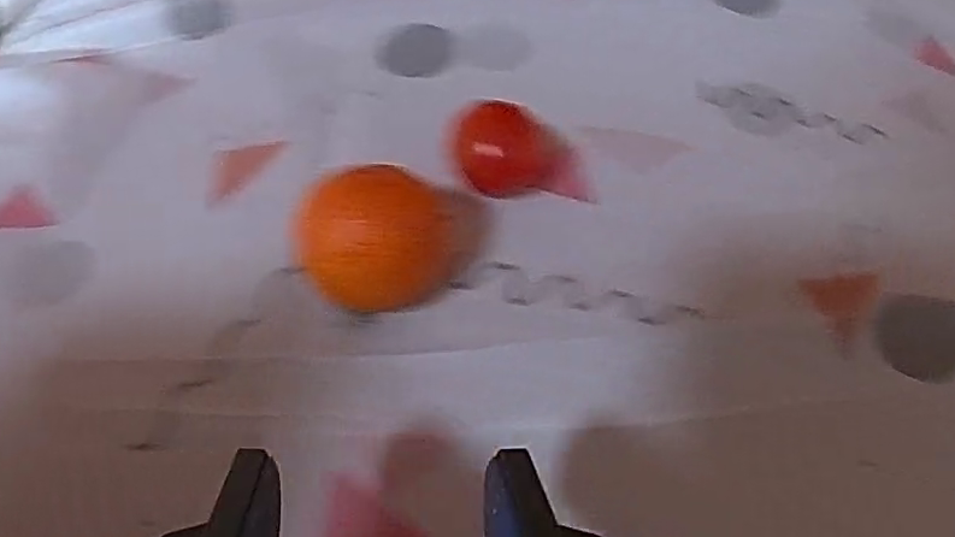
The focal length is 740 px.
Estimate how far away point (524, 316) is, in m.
0.186
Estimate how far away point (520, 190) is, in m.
0.216
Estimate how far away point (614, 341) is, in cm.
17.6
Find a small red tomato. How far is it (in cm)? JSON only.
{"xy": [500, 148], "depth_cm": 20.7}
